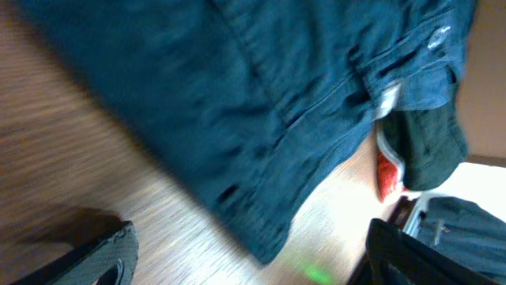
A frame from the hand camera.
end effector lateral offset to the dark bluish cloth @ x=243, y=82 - left by 0.2 inches
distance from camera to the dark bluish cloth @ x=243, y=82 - 4.9 inches
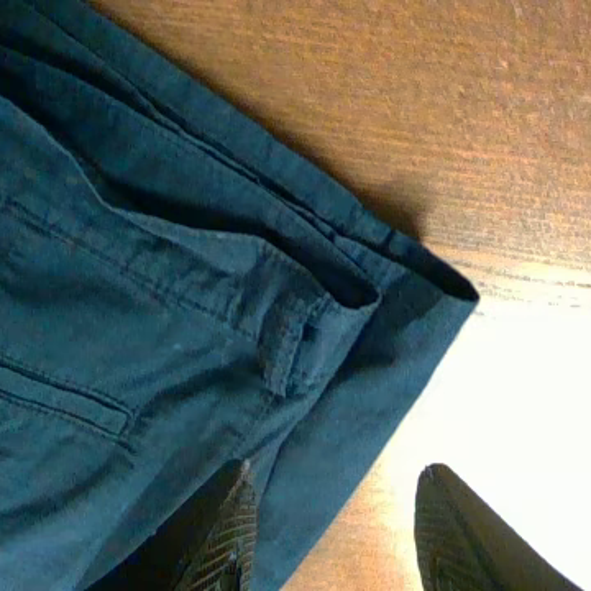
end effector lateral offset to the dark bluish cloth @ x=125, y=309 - left by 3.5 inches
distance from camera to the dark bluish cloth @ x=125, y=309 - 8.8 inches
